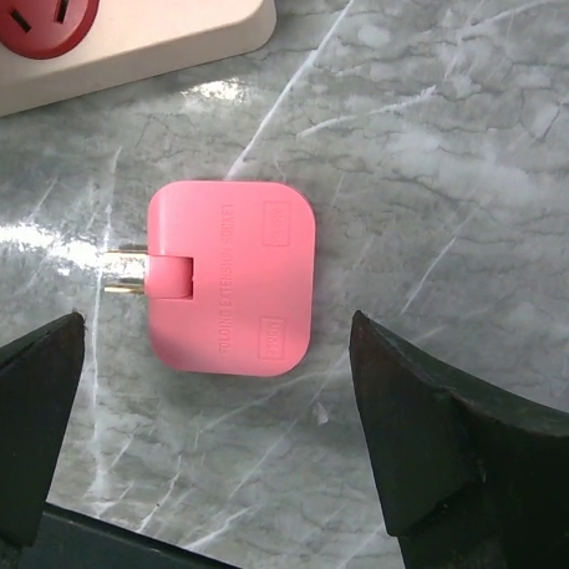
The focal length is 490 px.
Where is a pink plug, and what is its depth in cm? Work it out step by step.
Location: (228, 277)
Edges: (202, 371), (210, 181)
Span in pixels = sqrt((210 - 202)^2 + (371 - 181)^2) = 190 px
Actual span: about 6.4 cm
Distance from the camera = focal length * actual span / span in pixels = 490 * 6.4 / 190 = 16.5 cm
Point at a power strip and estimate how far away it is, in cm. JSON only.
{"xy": [196, 21], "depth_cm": 13.8}
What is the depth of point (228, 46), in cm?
15.4
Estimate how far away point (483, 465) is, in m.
0.07
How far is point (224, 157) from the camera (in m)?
0.17
